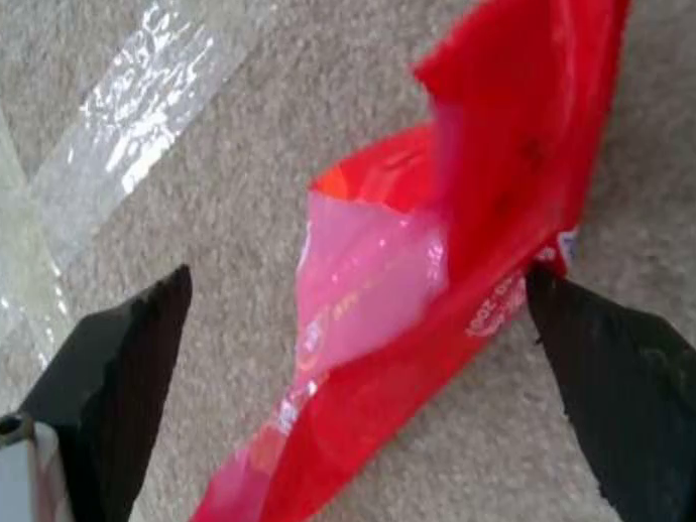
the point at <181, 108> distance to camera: 19.0 cm
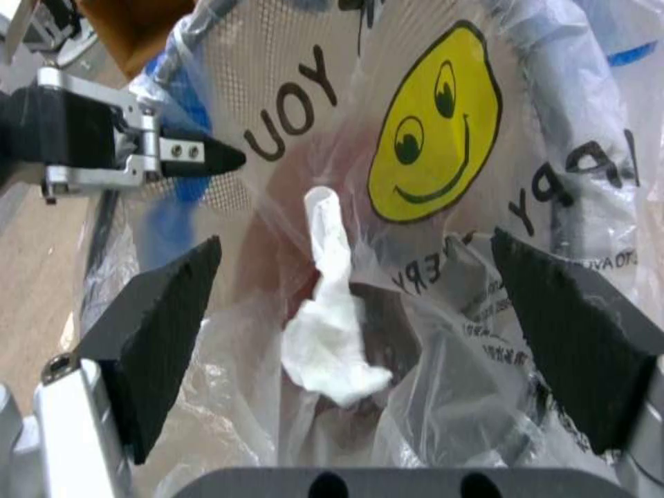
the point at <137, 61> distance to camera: 132.6 cm
